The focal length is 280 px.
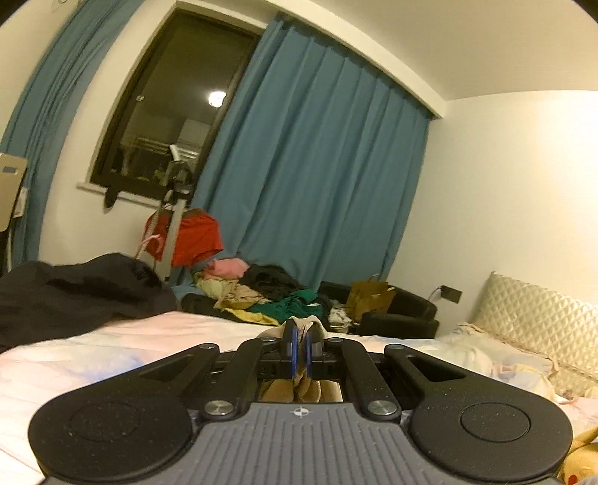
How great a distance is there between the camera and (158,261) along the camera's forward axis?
44.70 inches

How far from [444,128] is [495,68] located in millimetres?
772

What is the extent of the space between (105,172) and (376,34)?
2.190 metres

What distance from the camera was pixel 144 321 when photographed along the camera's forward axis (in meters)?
0.520

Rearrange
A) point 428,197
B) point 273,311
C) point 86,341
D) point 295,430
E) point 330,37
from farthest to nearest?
point 428,197 > point 330,37 > point 273,311 > point 86,341 > point 295,430

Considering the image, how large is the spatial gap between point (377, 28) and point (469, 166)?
127.1cm

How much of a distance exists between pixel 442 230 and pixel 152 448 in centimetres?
214.4

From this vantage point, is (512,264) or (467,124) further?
(467,124)

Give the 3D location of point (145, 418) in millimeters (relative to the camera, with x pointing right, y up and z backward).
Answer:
(-36, -37, -49)

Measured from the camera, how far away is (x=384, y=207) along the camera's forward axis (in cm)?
210.4

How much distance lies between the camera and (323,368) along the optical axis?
0.098 metres

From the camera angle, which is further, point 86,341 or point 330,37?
point 330,37

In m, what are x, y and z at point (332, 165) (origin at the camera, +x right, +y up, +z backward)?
(0.206, 0.622, -1.800)

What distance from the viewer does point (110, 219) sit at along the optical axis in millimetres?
1446

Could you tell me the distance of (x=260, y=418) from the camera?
56 mm

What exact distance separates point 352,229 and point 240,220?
0.830 m

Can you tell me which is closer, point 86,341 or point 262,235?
point 86,341

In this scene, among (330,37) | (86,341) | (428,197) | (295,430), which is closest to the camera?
(295,430)

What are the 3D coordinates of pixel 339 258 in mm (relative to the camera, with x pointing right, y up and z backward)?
(273, -3, -2015)

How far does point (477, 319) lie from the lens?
134.3cm

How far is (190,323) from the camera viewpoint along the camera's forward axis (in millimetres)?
604

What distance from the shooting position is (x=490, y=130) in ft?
5.274

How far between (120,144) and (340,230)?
1634 millimetres
